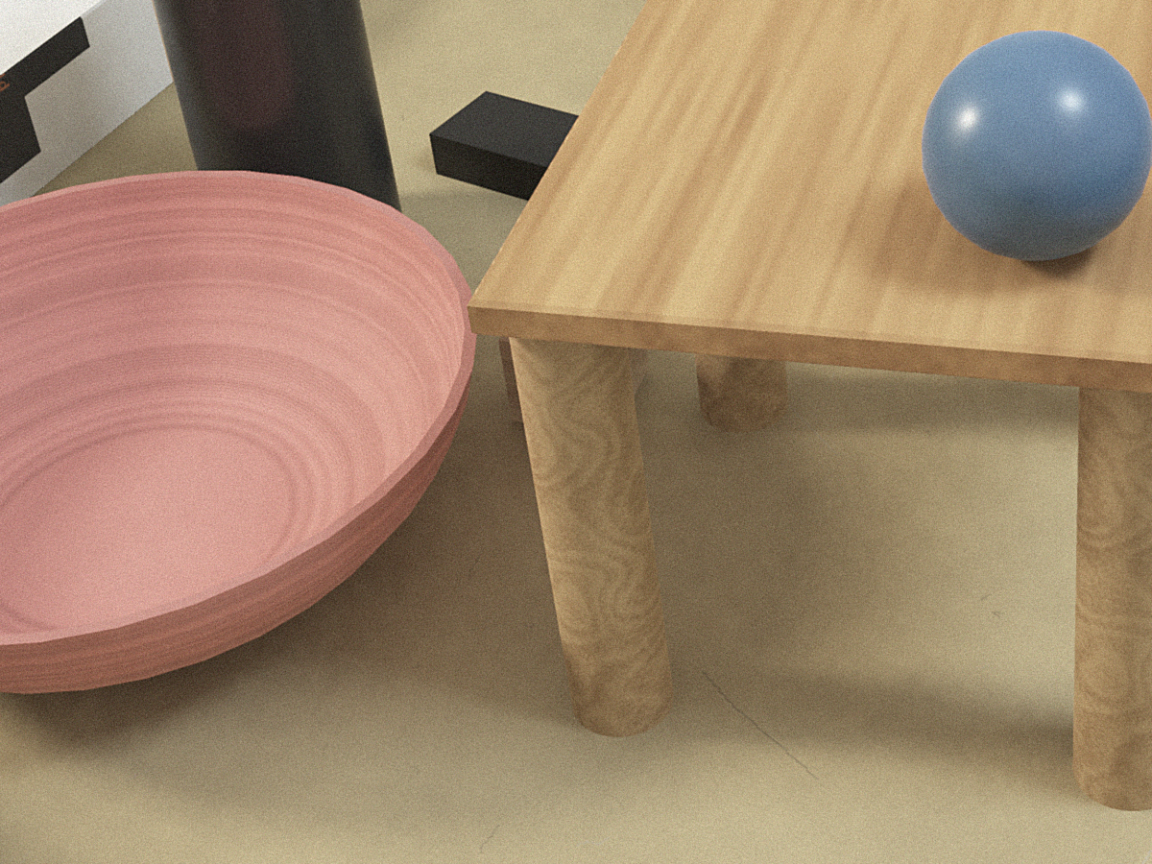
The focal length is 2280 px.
**Question:** how far the ball at pixel (1037,145) from the spot at (353,765)
**Answer:** about 202 mm

**Question:** how far the spot at (1121,178) from the spot at (49,42)
**Answer:** about 399 mm

**Question:** how far the spot at (382,228) from the spot at (92,281)
**Answer:** about 85 mm

**Question:** how far the spot at (1055,779) from the spot at (706,365)
**Answer:** about 143 mm

**Question:** How far off is the ball at pixel (1037,145) from whoever took this picture?
**Answer:** about 379 mm

